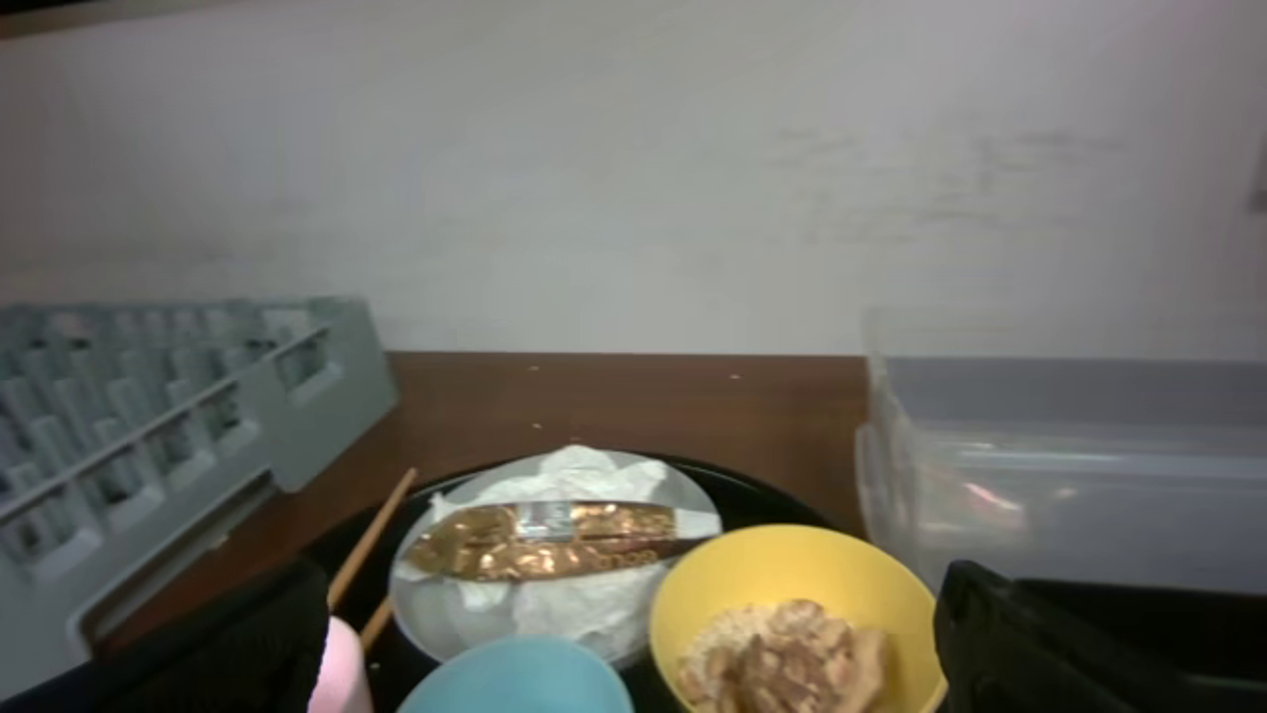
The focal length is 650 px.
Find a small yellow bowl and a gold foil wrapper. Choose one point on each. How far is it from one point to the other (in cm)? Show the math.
Small yellow bowl: pixel (773, 563), depth ≈ 31.3 cm
Gold foil wrapper: pixel (529, 541), depth ≈ 34.7 cm
Difference in the image plane ≈ 12.4 cm
Depth difference = 34.7 - 31.3 = 3.4 cm
Straight-line distance = √(difference in the image plane² + depth difference²) = √(12.4² + 3.4²) = 12.9 cm
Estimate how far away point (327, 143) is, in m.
0.646
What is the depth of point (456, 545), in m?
0.345
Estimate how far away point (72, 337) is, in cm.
64.5
